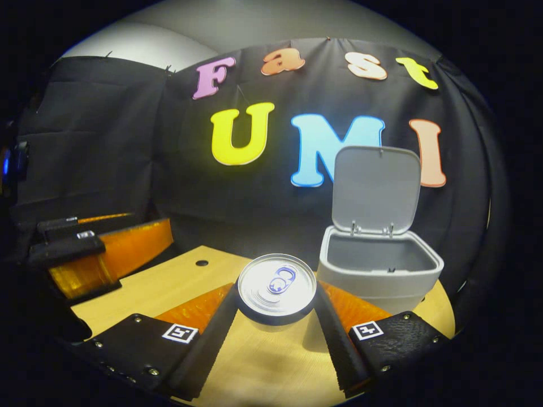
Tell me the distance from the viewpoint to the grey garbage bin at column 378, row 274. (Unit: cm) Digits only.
18.3

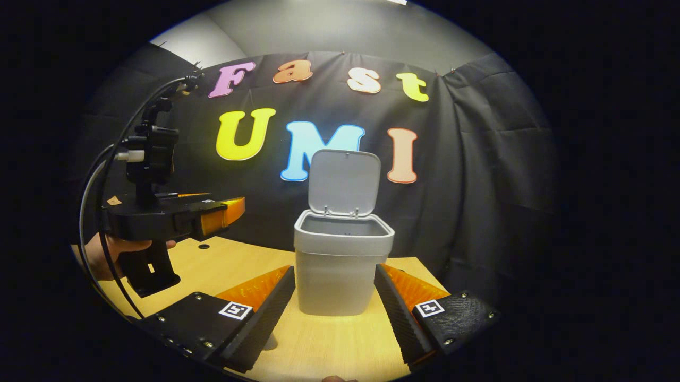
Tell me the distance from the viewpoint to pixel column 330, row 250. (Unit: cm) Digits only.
28.9

